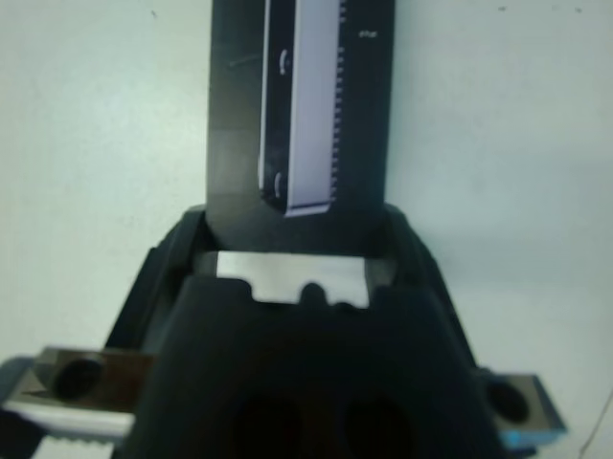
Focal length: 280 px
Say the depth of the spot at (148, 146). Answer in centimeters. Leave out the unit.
13.2
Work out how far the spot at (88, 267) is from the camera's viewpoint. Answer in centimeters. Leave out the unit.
14.2
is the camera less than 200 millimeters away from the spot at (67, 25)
yes
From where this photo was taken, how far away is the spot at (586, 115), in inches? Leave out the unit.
4.8
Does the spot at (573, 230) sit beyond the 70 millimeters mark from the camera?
yes
